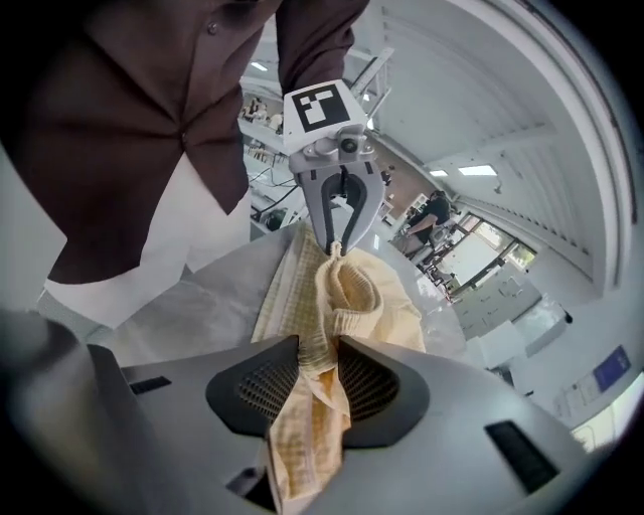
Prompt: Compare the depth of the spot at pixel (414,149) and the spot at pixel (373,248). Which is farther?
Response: the spot at pixel (414,149)

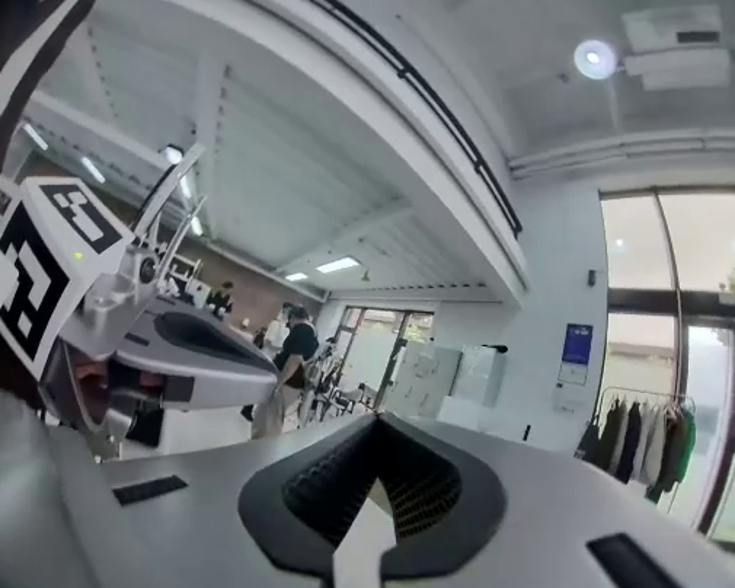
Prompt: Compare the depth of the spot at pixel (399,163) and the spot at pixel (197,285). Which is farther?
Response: the spot at pixel (197,285)

